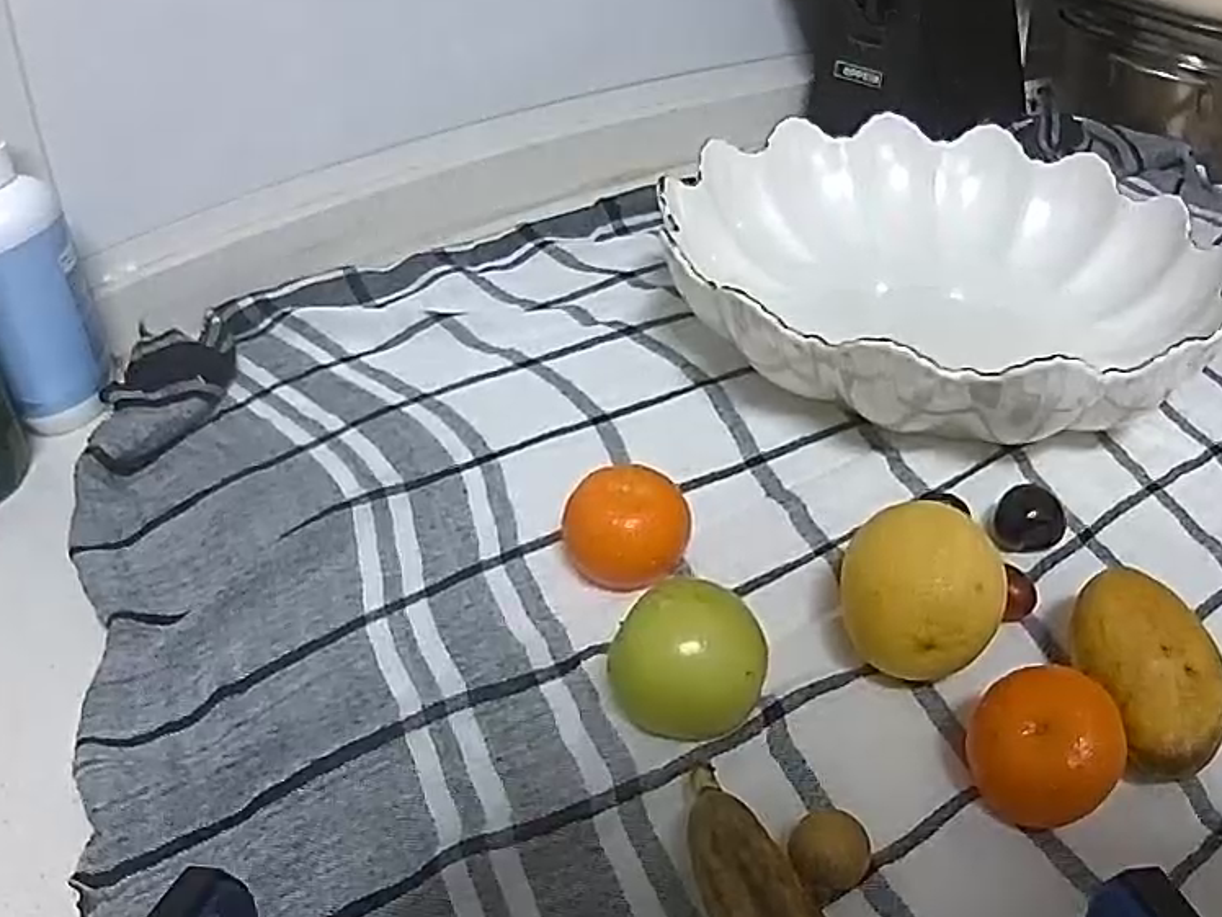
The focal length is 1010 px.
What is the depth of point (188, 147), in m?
0.47
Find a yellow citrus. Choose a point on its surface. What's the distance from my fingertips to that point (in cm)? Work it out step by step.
Where the fingertips would meet: at (670, 851), depth ≈ 13.1 cm
Yellow citrus: at (922, 592), depth ≈ 29.8 cm
Ahead = object depth - fingertip depth = 29.8 - 13.1 = 16.7 cm
Right of the fingertips ≈ 7.6 cm
Down from the fingertips ≈ -3.4 cm
Total distance = √(ahead² + right² + down²) = √(16.7² + 7.6² + (-3.4)²) = 18.7 cm
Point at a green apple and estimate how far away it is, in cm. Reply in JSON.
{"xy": [686, 657], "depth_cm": 29.0}
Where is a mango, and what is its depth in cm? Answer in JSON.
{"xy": [1150, 672], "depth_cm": 28.9}
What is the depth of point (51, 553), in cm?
39.2
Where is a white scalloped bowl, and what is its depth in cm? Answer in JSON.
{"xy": [954, 296], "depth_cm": 51.6}
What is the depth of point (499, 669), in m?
0.34
